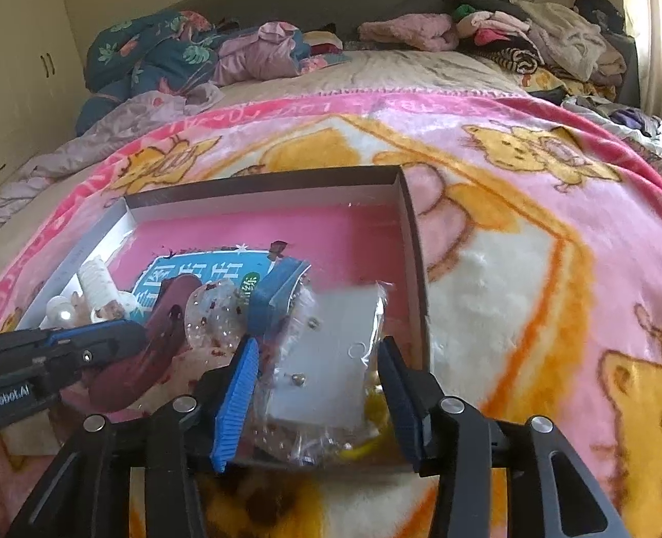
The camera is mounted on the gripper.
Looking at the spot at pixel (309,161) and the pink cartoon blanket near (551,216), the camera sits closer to the pink cartoon blanket near (551,216).
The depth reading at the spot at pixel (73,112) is 170.2 cm.
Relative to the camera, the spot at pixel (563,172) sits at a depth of 28.6 cm.
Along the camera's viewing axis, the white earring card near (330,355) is 13.1 cm out.
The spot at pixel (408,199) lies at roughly 21.2 cm from the camera.
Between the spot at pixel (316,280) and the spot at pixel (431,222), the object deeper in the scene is the spot at pixel (431,222).
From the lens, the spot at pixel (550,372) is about 13.5 cm away.
